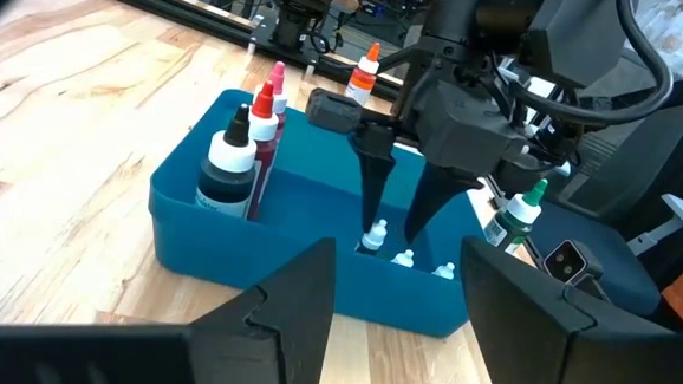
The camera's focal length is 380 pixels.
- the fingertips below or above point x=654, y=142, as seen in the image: below
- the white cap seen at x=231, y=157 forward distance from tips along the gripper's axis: 0.13 meters
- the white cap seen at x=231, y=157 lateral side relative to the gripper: left
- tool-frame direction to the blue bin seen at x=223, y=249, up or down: down
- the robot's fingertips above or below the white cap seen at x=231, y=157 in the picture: below
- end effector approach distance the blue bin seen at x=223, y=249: 0.12 meters
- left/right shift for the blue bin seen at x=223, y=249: left: 0.10 meters
